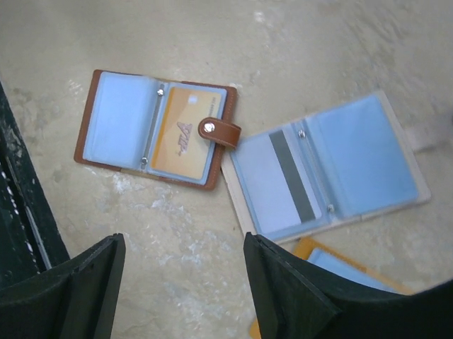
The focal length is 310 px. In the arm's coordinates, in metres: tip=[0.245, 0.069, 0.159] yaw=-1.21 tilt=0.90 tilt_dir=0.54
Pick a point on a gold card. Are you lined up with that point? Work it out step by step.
Gold card: at (182, 148)
Spot straight below the gripper: (222, 211)
Gap right in the image ≈ -0.038 m
Gap up in the image ≈ 0.060 m
Image right, in the arm's axes = (cos(yaw), sin(yaw)) = (cos(-1.21), sin(-1.21)) = (0.353, -0.936)
Image up, in the arm's axes = (-sin(yaw), cos(yaw)) = (0.936, 0.353)
Move = gap right × image right + gap up × image up = -0.038 × (0.353, -0.936) + 0.060 × (0.936, 0.353) = (0.043, 0.057) m
New position = tip + move = (0.245, 0.069) + (0.043, 0.057) = (0.288, 0.126) m
Length of the move = √(0.043² + 0.057²) = 0.071 m
Lined up (within 0.02 m)? 0.071 ≥ 0.02, so no
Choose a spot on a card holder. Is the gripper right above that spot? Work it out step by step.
Card holder: at (159, 132)
Spot straight below the gripper: (222, 211)
Gap right in the image ≈ -0.062 m
Gap up in the image ≈ 0.078 m
Image right, in the arm's axes = (cos(yaw), sin(yaw)) = (cos(-1.21), sin(-1.21)) = (0.353, -0.936)
Image up, in the arm's axes = (-sin(yaw), cos(yaw)) = (0.936, 0.353)
Move = gap right × image right + gap up × image up = -0.062 × (0.353, -0.936) + 0.078 × (0.936, 0.353) = (0.051, 0.086) m
New position = tip + move = (0.245, 0.069) + (0.051, 0.086) = (0.296, 0.155) m
Length of the move = √(0.051² + 0.086²) = 0.100 m
Lined up (within 0.02 m)? 0.100 ≥ 0.02, so no
